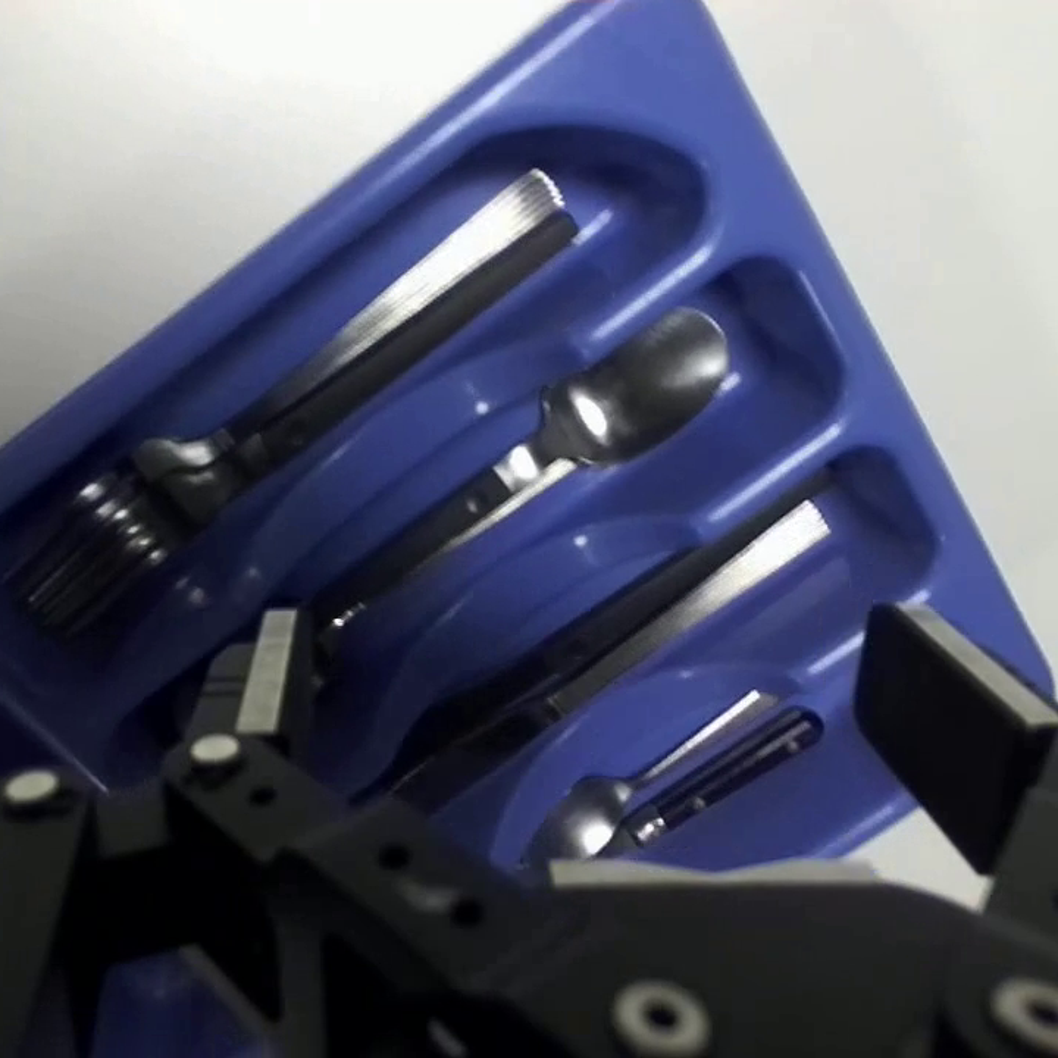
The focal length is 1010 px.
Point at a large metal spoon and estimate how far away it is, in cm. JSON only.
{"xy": [614, 409], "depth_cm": 31.1}
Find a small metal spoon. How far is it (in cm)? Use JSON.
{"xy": [575, 832], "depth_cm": 36.5}
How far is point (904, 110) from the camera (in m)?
0.302
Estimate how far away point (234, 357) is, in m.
0.298
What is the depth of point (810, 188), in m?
0.306
